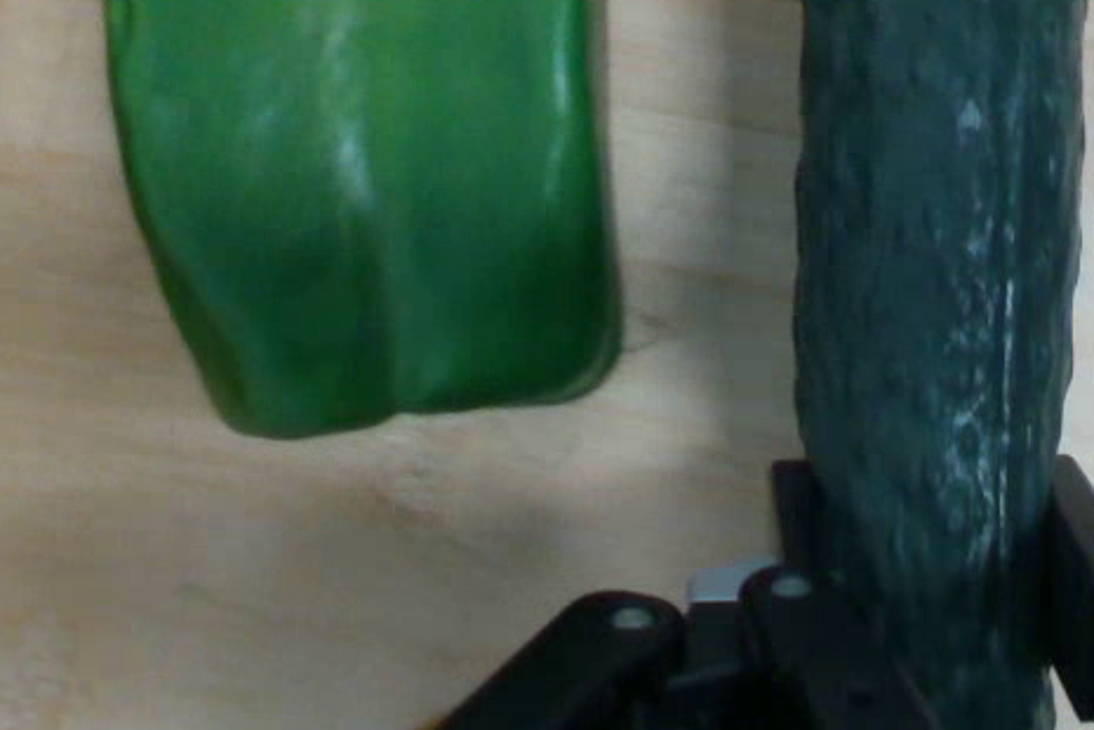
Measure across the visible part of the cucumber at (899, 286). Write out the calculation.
Real size: about 3.4 cm
Edge pixels: (796, 286), (1074, 287)
Size in pixels = sqrt((1074 - 796)^2 + (287 - 286)^2) = 278 px
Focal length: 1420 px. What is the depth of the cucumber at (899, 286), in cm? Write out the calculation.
Distance from the camera = focal length * real size / size in pixels = 1420 * 3.4 / 278 = 17.4 cm
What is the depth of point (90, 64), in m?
0.233
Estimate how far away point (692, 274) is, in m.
0.233
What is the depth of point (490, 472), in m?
0.231
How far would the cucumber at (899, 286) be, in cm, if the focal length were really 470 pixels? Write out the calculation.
Distance from the camera = focal length * real size / size in pixels = 470 * 3.4 / 278 = 5.7 cm
